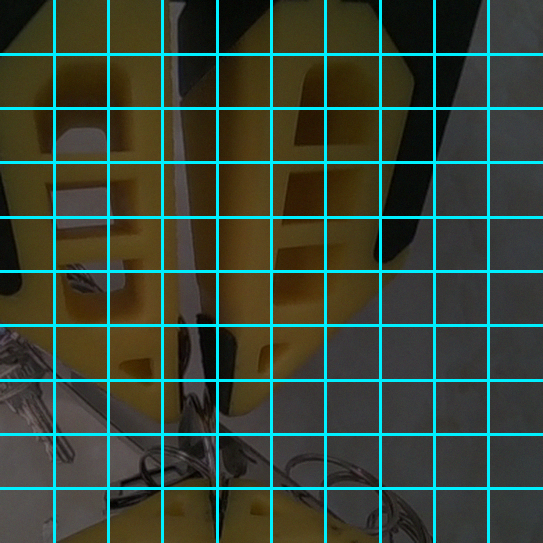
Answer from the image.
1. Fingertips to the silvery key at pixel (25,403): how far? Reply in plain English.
The silvery key at pixel (25,403) is 13.9 cm away.
